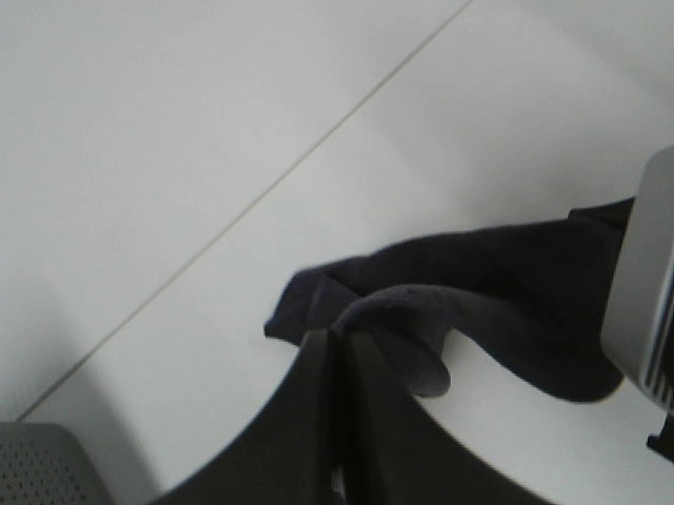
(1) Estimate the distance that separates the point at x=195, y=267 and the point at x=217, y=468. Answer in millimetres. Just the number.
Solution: 480
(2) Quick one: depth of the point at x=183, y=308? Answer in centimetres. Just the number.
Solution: 52.0
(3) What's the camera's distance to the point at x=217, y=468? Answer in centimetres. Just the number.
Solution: 6.7
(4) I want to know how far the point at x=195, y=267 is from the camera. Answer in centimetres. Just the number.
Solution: 52.9
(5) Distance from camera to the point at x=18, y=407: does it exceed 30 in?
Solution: No
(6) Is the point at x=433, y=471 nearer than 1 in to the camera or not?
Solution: No
